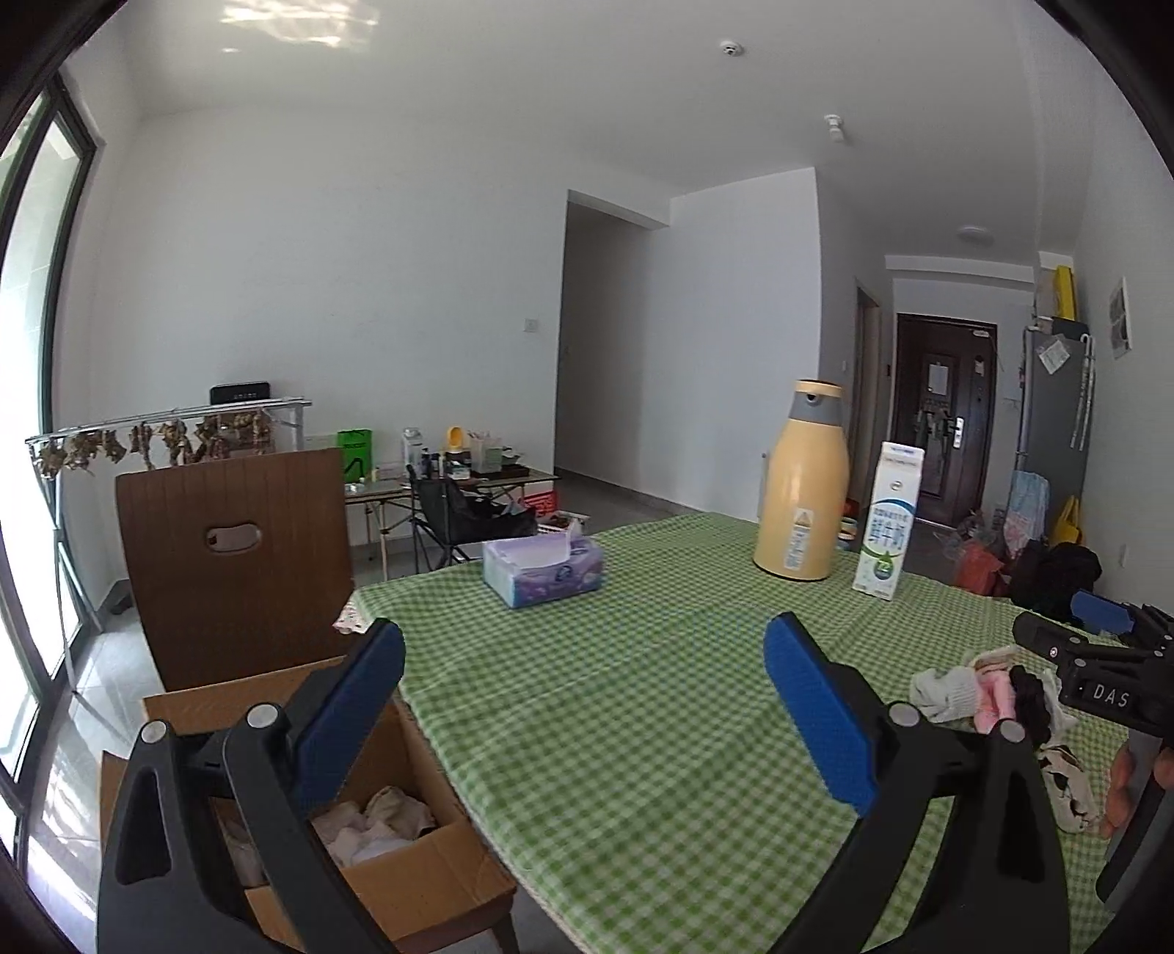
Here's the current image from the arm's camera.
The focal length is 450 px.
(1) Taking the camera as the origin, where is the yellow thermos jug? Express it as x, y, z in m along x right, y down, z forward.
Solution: (0.336, -0.014, 0.636)
